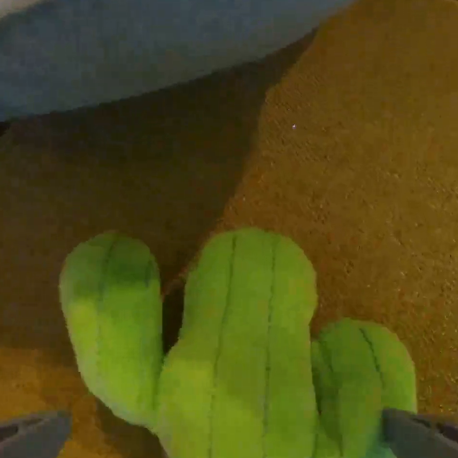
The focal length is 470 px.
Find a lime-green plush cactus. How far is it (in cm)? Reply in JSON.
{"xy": [262, 412], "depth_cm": 10.9}
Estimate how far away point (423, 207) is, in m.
0.177
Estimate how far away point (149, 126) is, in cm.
20.6
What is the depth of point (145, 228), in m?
0.178
